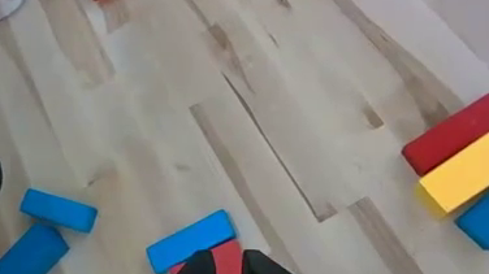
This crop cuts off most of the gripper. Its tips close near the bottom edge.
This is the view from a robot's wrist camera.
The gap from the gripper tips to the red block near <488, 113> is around 0.299 meters.
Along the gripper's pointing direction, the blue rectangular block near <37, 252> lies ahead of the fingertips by 0.243 meters.
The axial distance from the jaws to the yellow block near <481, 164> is 0.184 meters.
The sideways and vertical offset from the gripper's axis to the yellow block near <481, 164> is 0.186 meters right and 0.023 meters down.
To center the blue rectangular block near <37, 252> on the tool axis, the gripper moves 0.155 meters left and 0.123 meters down.
